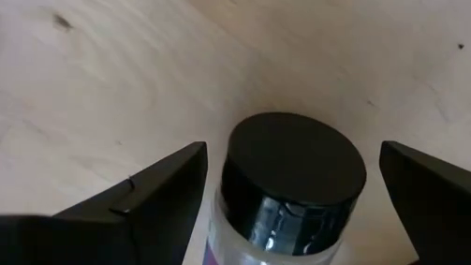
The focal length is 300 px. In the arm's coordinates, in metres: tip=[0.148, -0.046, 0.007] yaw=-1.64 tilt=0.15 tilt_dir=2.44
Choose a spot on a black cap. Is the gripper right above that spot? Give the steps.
Black cap: at (294, 170)
Spot straight below the gripper: (292, 152)
Offset right in the picture ≈ 0.001 m
Offset up in the picture ≈ 0.006 m (as if seen from straight overhead; perspective puts the point's pixel below the landing spot)
Picture right, in the arm's axes = (cos(yaw), sin(yaw)) = (cos(-1.64), sin(-1.64)) = (-0.069, -0.998)
Picture up, in the arm's axes = (-sin(yaw), cos(yaw)) = (0.998, -0.069)
Move = offset right × picture right + offset up × picture up = 0.001 × (-0.069, -0.998) + 0.006 × (0.998, -0.069) = (0.006, -0.001) m
Goal = tip + move = (0.148, -0.046) + (0.006, -0.001) = (0.154, -0.047) m
Distance to move = √(0.006² + (-0.001)²) = 0.006 m
Lined up (within 0.02 m)? 0.006 < 0.02, so yes
